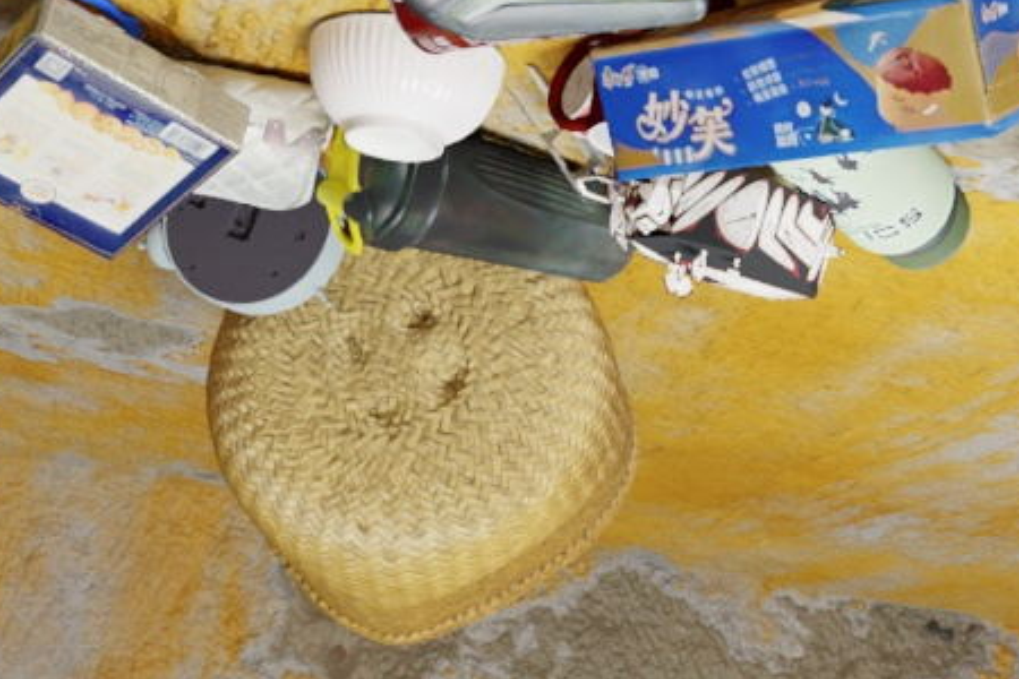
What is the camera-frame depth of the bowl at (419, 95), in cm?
123.5
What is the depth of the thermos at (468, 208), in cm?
136.8
